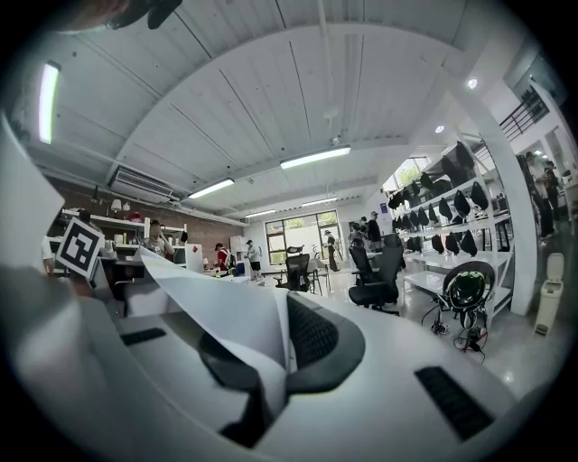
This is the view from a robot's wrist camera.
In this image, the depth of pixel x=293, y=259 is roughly 2.22 meters.
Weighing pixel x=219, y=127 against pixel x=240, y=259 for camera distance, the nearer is pixel x=219, y=127.
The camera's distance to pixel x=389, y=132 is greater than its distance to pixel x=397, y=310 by 0.42 meters.
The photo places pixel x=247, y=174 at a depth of 2.60 meters.
